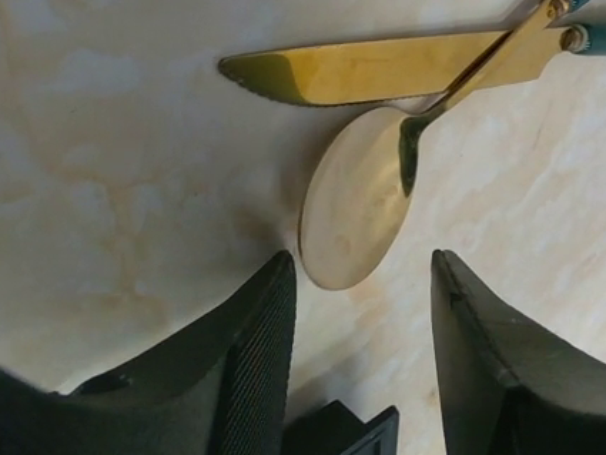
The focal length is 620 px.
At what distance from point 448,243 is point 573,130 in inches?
2.65

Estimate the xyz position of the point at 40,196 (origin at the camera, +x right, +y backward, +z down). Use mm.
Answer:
(-44, -108, -5)

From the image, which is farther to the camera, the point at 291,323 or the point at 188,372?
the point at 291,323

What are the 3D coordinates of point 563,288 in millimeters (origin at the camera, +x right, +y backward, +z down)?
(123, -283, 29)

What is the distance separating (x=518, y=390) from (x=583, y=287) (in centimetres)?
25.8

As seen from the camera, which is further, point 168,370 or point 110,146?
point 110,146

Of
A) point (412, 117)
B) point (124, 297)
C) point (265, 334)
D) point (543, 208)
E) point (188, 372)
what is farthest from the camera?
point (543, 208)

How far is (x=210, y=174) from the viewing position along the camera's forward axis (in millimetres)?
127

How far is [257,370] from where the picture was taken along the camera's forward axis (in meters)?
0.097

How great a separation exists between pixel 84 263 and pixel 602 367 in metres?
0.090

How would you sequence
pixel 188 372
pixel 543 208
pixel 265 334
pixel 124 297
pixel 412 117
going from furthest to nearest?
pixel 543 208 > pixel 412 117 > pixel 124 297 > pixel 265 334 > pixel 188 372

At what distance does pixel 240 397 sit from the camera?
0.277ft

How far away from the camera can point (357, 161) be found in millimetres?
139

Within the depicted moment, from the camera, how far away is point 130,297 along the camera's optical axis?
130 millimetres

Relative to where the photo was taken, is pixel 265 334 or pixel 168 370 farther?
pixel 265 334

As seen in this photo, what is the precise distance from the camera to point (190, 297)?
0.460ft

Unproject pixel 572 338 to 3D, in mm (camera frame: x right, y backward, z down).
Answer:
(146, -324, 60)

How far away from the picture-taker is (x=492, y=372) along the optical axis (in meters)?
0.077

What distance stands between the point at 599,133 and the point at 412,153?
4.56 inches

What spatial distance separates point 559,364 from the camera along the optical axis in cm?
8.0

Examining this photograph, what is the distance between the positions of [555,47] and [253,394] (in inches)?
5.46

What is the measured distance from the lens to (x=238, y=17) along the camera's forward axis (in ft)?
0.369
